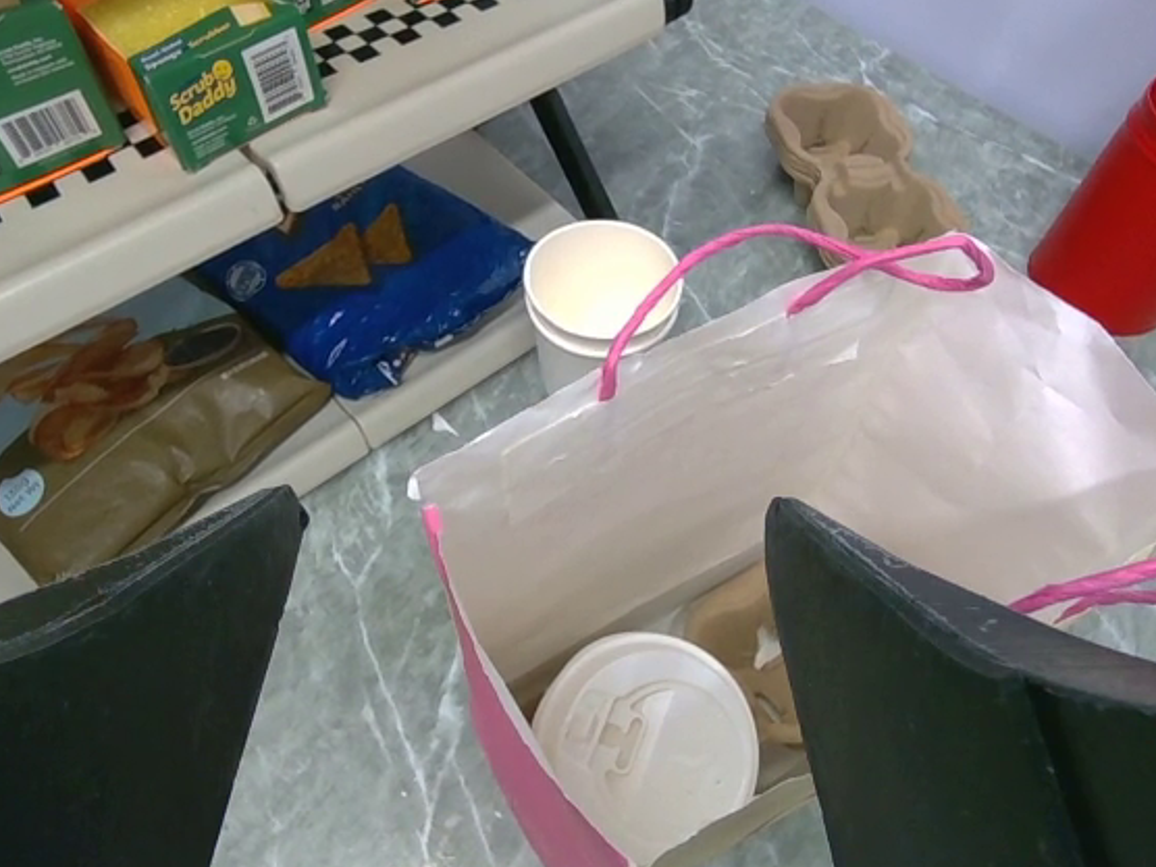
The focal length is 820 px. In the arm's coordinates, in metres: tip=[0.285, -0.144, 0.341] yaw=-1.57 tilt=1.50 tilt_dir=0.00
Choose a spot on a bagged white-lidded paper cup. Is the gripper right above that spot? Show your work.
Bagged white-lidded paper cup: at (643, 745)
Spot straight below the gripper: (542, 758)
Offset right in the image ≈ 0.038 m
Offset up in the image ≈ 0.005 m
Image right, in the arm's axes = (cos(yaw), sin(yaw)) = (cos(-1.57), sin(-1.57)) = (0.001, -1.000)
Image up, in the arm's axes = (-sin(yaw), cos(yaw)) = (1.000, 0.001)
Move = offset right × image right + offset up × image up = 0.038 × (0.001, -1.000) + 0.005 × (1.000, 0.001) = (0.005, -0.038) m
Target = tip + move = (0.285, -0.144) + (0.005, -0.038) = (0.290, -0.182) m
Length of the move = √(0.005² + (-0.038)²) = 0.038 m
Lined up (within 0.02 m)? 0.038 ≥ 0.02, so no
